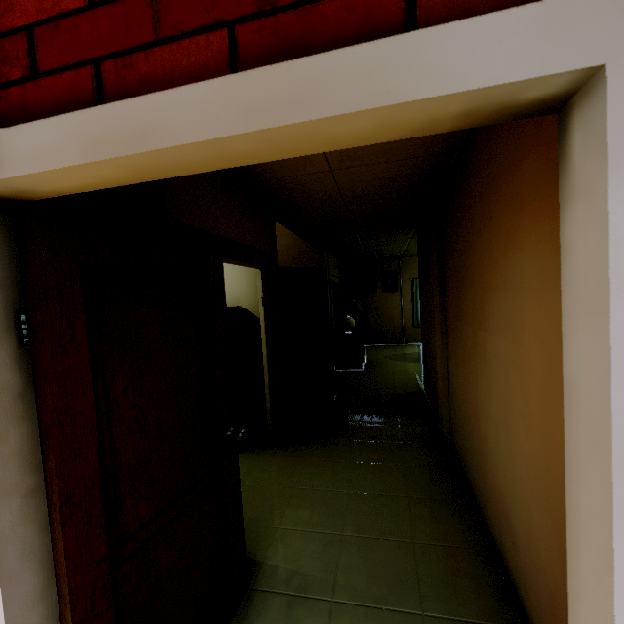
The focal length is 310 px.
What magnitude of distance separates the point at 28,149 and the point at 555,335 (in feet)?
5.80

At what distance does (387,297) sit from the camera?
33.7ft

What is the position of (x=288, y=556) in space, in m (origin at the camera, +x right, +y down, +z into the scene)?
(-0.16, 1.67, 2.13)

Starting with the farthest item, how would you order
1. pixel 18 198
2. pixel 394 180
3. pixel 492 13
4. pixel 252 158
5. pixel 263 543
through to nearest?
pixel 394 180 → pixel 263 543 → pixel 18 198 → pixel 252 158 → pixel 492 13

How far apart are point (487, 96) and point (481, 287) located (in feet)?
5.50

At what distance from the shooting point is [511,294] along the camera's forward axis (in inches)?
62.2

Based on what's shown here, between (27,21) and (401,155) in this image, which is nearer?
(27,21)

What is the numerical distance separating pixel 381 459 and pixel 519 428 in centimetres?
199

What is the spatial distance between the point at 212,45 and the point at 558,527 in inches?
77.8

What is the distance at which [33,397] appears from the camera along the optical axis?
1017 millimetres

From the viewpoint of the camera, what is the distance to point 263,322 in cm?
366

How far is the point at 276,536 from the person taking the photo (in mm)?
2311

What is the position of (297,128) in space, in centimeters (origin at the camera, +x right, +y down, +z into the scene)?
(-3, -39, 66)

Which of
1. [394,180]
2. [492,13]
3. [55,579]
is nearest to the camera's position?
[492,13]

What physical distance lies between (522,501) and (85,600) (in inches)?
75.3

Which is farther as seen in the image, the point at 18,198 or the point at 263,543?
the point at 263,543

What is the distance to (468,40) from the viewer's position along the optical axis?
56 cm

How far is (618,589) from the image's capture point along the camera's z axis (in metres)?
0.56

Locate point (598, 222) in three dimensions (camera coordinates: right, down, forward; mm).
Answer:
(511, -159, 558)

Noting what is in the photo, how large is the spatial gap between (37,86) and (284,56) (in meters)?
0.67

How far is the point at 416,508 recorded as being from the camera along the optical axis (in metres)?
2.52

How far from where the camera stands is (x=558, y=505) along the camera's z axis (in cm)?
124
